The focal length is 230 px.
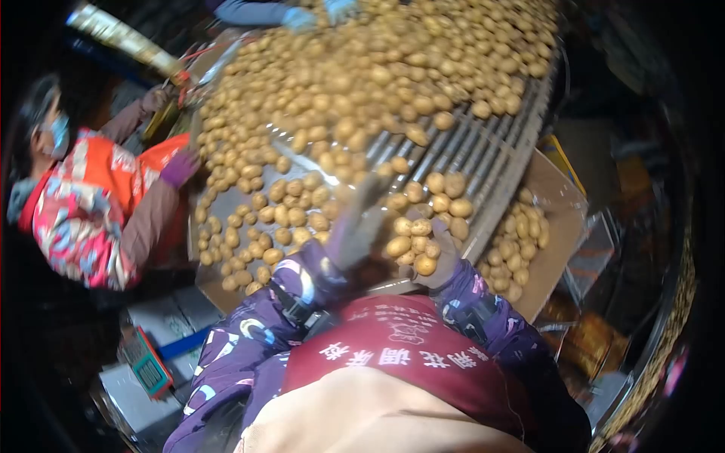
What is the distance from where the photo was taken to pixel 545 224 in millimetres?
537

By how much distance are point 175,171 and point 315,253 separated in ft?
1.573

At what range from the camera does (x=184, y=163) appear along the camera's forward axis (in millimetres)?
473

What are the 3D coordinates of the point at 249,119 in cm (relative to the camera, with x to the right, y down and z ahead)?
(-28.5, -29.4, 52.3)

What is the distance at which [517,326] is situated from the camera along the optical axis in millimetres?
286

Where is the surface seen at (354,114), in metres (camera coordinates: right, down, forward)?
(-0.006, -0.256, 0.474)

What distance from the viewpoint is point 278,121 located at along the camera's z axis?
1.755ft

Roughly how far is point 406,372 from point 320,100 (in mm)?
549

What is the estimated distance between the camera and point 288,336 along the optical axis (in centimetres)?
29.8

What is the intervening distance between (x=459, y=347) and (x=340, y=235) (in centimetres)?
20.8

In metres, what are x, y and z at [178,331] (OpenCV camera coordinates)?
(-0.749, 0.426, 0.690)

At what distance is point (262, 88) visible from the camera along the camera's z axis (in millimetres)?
532

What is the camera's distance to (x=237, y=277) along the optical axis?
556 mm

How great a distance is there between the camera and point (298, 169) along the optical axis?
561 millimetres

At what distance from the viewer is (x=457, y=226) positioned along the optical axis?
45.9 centimetres

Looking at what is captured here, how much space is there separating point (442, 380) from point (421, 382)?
0.021 m

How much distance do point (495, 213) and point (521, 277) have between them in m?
0.272
